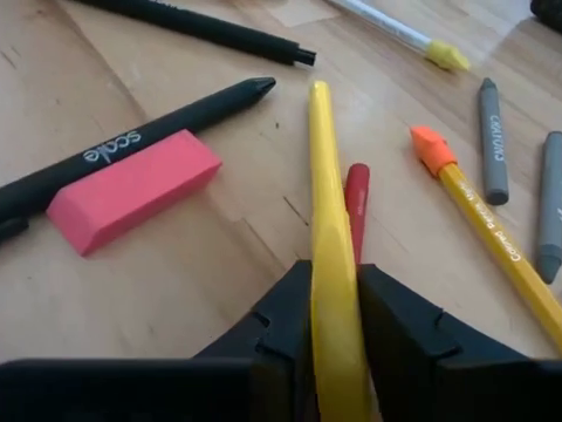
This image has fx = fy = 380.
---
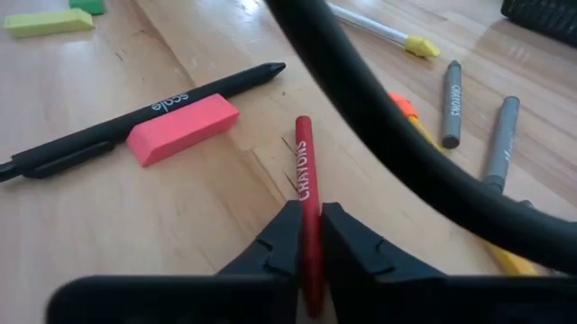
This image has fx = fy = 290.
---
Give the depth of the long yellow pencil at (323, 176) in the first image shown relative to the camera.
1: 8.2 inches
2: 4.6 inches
2
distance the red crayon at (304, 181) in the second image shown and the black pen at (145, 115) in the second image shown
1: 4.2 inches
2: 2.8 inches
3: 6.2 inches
2
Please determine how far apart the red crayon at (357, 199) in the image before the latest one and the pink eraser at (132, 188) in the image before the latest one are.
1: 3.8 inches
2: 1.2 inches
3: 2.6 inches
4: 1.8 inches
3
